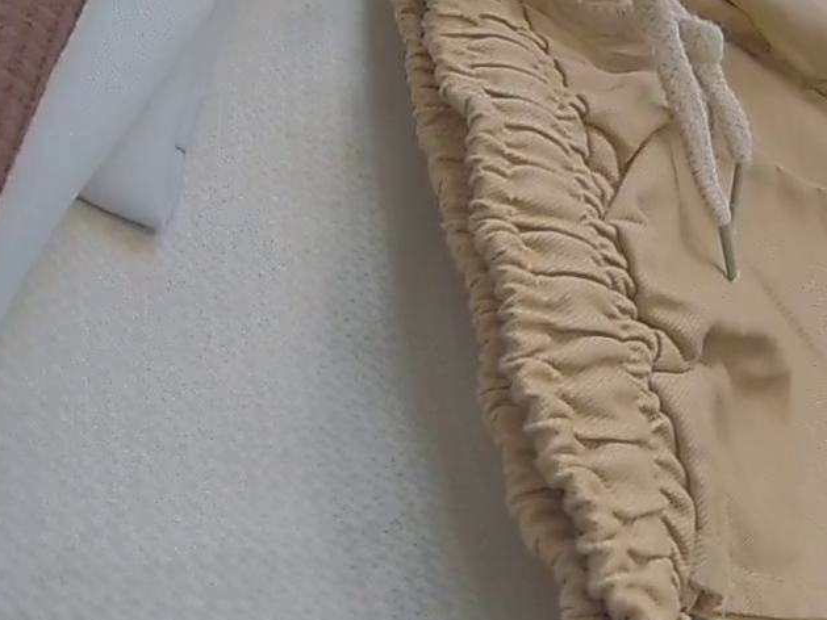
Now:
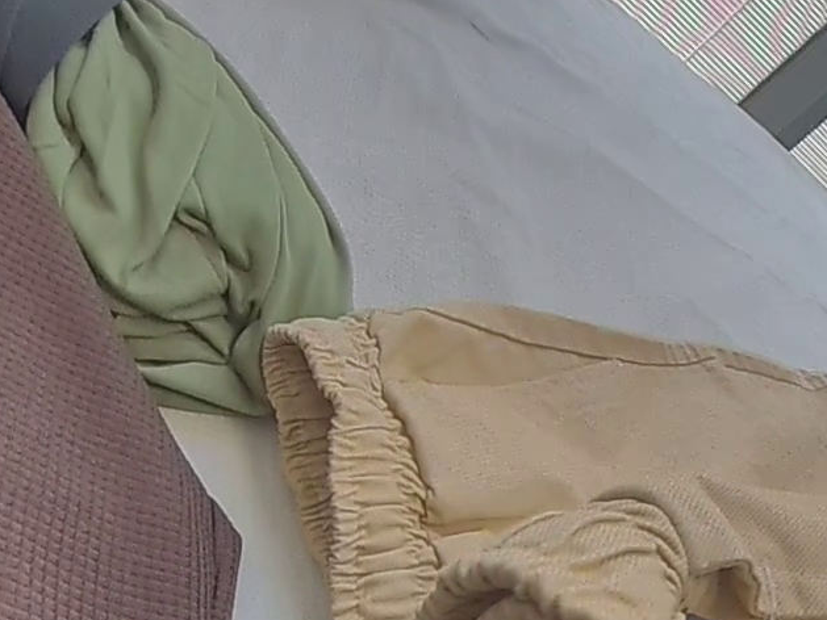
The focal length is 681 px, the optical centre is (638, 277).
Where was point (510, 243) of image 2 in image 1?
out of view
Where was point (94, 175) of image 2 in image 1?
out of view
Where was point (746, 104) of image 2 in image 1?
out of view
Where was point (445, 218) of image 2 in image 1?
out of view
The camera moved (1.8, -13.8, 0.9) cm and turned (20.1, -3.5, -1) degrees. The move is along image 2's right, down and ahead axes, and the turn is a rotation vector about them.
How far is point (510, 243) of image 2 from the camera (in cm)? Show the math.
Match in image 1: out of view, so can't triangulate
Depth ≈ 34.5 cm
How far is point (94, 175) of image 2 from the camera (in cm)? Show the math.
Match in image 1: out of view, so can't triangulate
Depth ≈ 14.8 cm
